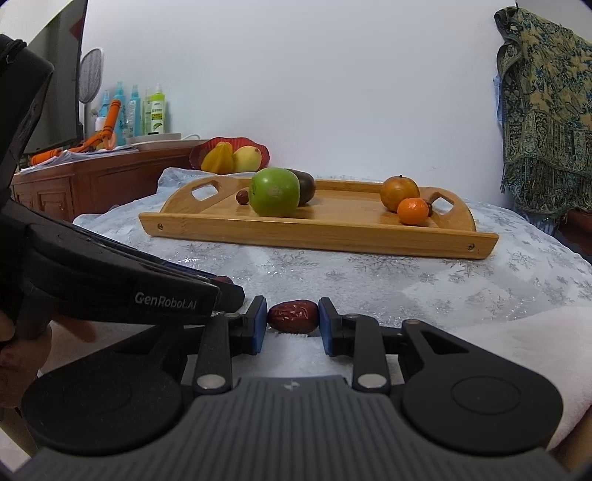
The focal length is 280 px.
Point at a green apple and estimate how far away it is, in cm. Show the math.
Pixel: (274, 189)
Edges: (248, 192), (299, 192)
Size in the image = 299 - 248 = 51 px
Actual size ≈ 5.5 cm
Distance from the camera = focal length * actual size / size in the image = 280 * 5.5 / 51 = 30.2 cm
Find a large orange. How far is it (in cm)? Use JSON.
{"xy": [399, 187], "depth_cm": 32.1}
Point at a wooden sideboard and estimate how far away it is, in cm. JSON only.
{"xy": [66, 191], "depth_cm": 40.3}
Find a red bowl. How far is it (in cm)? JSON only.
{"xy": [196, 159], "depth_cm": 68.4}
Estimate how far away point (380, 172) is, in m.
0.753
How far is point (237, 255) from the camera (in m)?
0.250
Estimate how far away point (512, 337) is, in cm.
11.9
